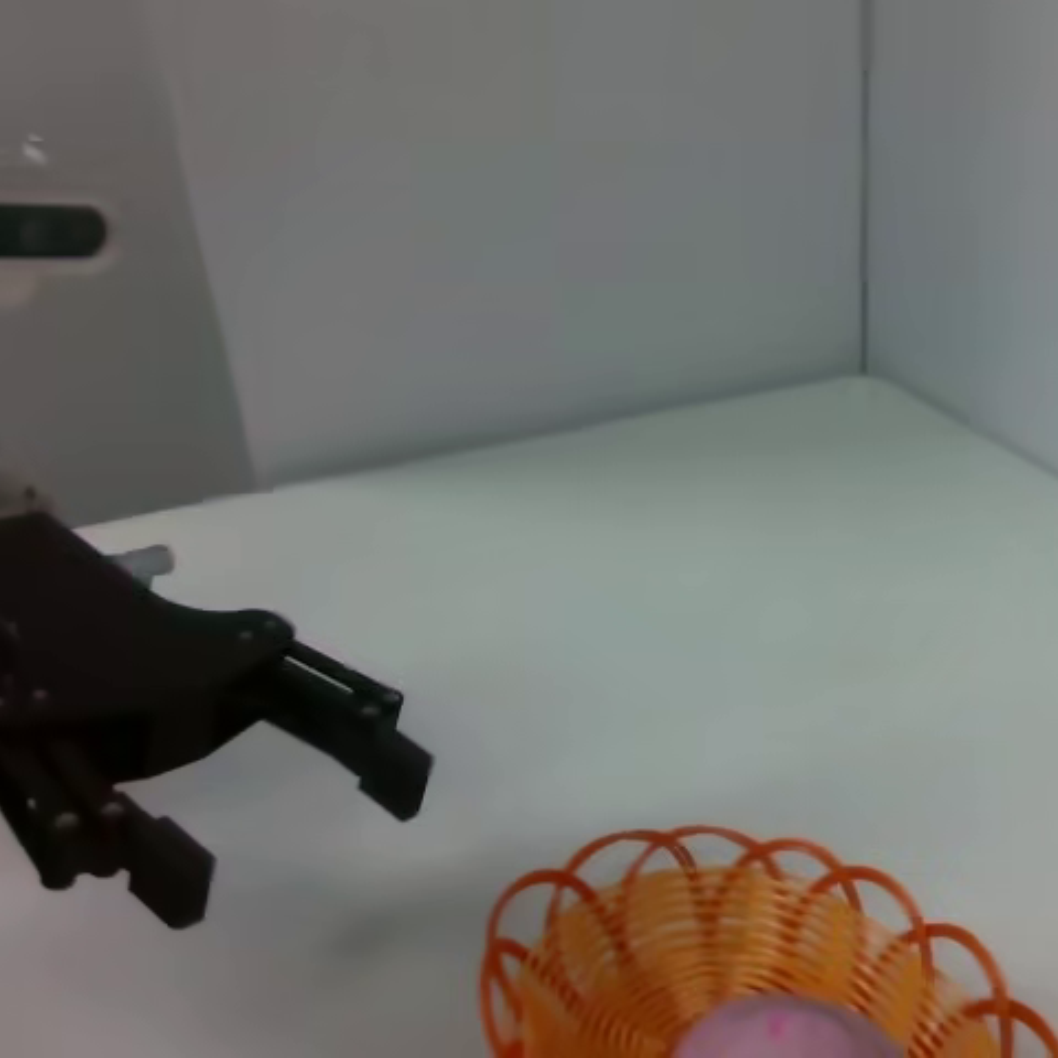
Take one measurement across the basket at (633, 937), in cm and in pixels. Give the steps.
Physical size ≈ 13.1 cm
Edge pixels: (486, 942), (979, 942)
Apparent size = 979 - 486 = 493 px
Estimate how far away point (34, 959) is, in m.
0.43
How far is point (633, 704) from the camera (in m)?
0.54
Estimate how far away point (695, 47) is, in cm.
75.8
